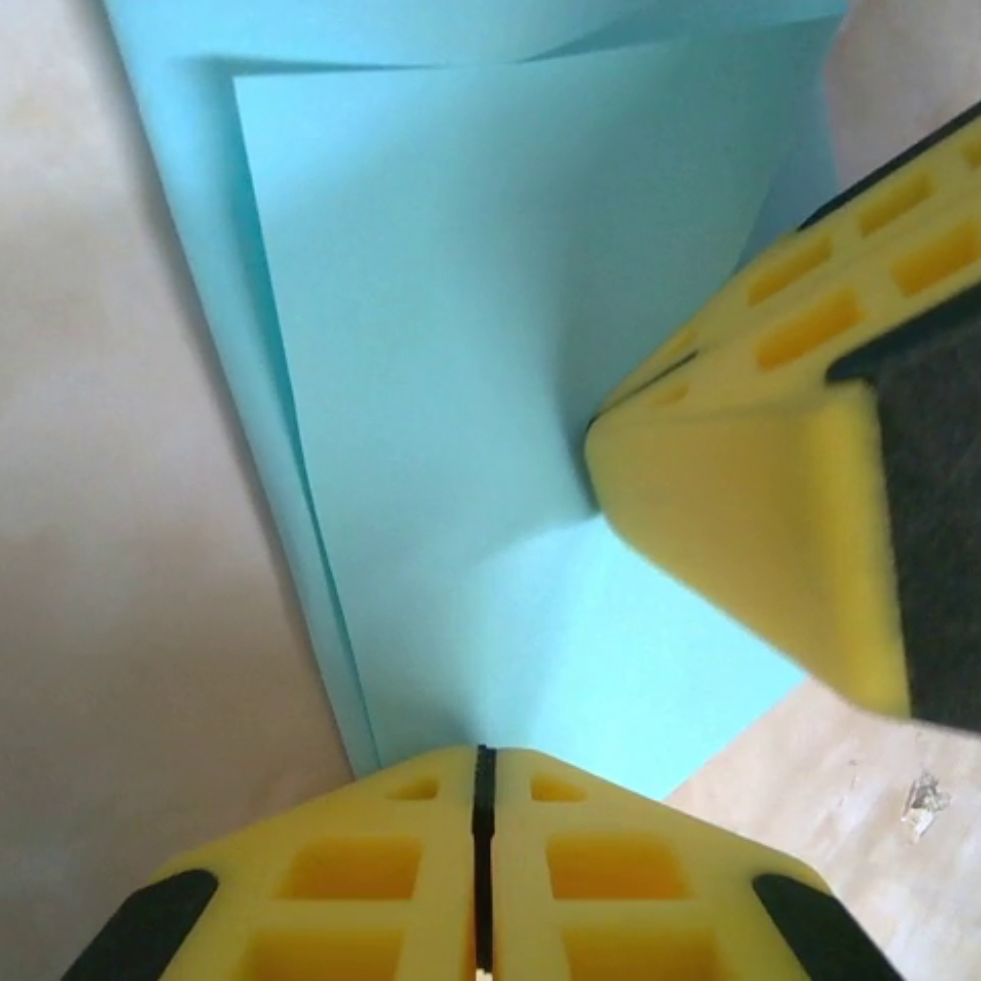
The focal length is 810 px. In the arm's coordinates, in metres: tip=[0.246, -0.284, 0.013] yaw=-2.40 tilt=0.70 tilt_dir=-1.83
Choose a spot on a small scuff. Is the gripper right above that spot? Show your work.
Small scuff: at (926, 801)
Where the gripper would land: (472, 782)
Error right in the picture ≈ 0.109 m
Error up in the picture ≈ -0.033 m
Picture right, in the arm's axes = (cos(yaw), sin(yaw)) = (cos(-2.40), sin(-2.40)) = (-0.737, -0.675)
Picture up, in the arm's axes = (-sin(yaw), cos(yaw)) = (0.675, -0.737)
Move = error right · picture right + error up · picture up = 0.109 · (-0.737, -0.675) + (-0.033) · (0.675, -0.737) = (-0.103, -0.049) m
New position = tip + move = (0.246, -0.284) + (-0.103, -0.049) = (0.143, -0.333) m
Distance to move = √((-0.103)² + (-0.049)²) = 0.114 m
Lined up (within 0.02 m)? 0.114 ≥ 0.02, so no
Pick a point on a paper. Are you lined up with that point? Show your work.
Paper: at (438, 253)
Where the gripper would land: (472, 782)
Error right in the picture ≈ -0.007 m
Error up in the picture ≈ 0.059 m
Picture right, in the arm's axes = (cos(yaw), sin(yaw)) = (cos(-2.40), sin(-2.40)) = (-0.737, -0.675)
Picture up, in the arm's axes = (-sin(yaw), cos(yaw)) = (0.675, -0.737)
Move = error right · picture right + error up · picture up = -0.007 · (-0.737, -0.675) + 0.059 · (0.675, -0.737) = (0.045, -0.039) m
New position = tip + move = (0.246, -0.284) + (0.045, -0.039) = (0.291, -0.323) m
Distance to move = √(0.045² + (-0.039)²) = 0.060 m
Lined up (within 0.02 m)? 0.060 ≥ 0.02, so no
